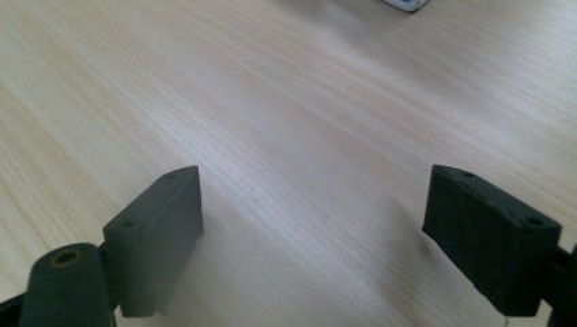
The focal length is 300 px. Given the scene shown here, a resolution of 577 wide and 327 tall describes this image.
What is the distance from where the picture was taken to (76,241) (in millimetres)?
101

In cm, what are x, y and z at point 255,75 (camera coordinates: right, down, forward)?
(-1.6, -4.2, 14.2)

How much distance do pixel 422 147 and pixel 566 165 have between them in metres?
0.06

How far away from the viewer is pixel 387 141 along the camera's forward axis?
5.02 inches

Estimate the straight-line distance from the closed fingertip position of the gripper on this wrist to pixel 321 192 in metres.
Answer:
0.007

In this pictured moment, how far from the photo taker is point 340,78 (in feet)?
0.47

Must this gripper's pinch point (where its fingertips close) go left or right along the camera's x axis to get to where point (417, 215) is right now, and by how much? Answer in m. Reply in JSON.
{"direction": "right", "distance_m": 0.040}

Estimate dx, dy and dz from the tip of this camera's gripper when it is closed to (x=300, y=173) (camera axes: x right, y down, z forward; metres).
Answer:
(-0.004, -0.002, 0.005)

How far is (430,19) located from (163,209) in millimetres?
179

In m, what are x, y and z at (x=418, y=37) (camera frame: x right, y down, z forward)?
(0.072, -0.069, 0.162)

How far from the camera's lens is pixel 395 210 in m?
0.11

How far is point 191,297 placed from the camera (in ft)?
0.31

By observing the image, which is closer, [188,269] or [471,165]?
[188,269]

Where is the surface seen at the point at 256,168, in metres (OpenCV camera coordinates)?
(-0.013, 0.002, 0.118)

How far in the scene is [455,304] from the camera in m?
0.10

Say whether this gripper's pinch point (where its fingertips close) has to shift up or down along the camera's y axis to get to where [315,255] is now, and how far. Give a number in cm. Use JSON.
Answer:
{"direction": "down", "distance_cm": 2.5}

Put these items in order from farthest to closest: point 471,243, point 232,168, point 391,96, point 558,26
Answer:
point 558,26 → point 391,96 → point 232,168 → point 471,243

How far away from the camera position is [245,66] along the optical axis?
145mm

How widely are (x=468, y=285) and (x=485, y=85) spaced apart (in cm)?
10.1

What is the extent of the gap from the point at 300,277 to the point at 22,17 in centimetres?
19.1

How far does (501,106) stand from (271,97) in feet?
0.36

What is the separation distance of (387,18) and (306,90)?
7.5 cm

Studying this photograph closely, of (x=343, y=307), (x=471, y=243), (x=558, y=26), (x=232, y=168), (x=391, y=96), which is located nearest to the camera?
(x=471, y=243)

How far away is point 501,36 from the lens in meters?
0.17

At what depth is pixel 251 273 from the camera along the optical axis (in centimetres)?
9.8

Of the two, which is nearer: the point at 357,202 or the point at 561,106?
the point at 357,202

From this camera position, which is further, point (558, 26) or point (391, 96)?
point (558, 26)
